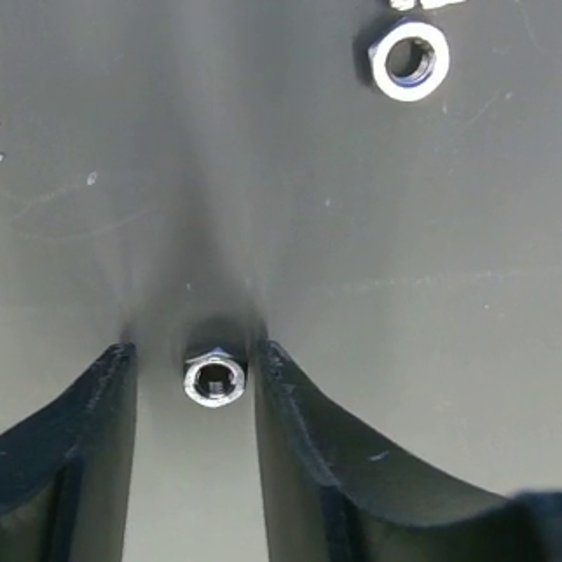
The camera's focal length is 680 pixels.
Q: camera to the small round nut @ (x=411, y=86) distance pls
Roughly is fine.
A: Approximately 12 cm
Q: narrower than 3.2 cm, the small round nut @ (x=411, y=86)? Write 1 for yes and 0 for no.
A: 1
